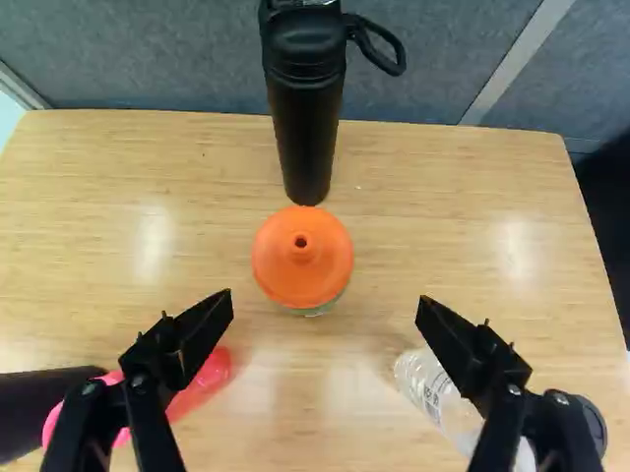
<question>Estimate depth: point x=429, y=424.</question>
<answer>Approximately 296 mm.</answer>
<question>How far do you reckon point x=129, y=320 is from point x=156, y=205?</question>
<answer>Approximately 177 mm.</answer>
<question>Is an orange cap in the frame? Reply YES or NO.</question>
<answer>YES.</answer>
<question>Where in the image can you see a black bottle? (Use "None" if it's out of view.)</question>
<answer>x=306, y=147</answer>
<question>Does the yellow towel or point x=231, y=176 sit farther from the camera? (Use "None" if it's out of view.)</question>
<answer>None</answer>
